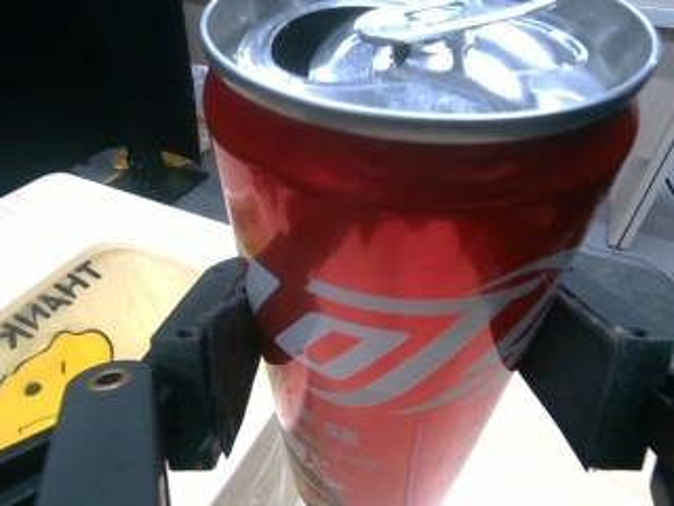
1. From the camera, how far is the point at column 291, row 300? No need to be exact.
Approximately 7 centimetres.
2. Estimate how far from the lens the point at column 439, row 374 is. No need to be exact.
Approximately 7 centimetres.
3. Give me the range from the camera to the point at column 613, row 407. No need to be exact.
Approximately 7 centimetres.
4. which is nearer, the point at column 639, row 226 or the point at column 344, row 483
The point at column 344, row 483.
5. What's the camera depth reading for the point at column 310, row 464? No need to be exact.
Approximately 10 centimetres.
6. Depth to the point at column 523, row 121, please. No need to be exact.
Approximately 5 centimetres.
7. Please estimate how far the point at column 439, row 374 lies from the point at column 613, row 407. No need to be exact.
Approximately 3 centimetres.
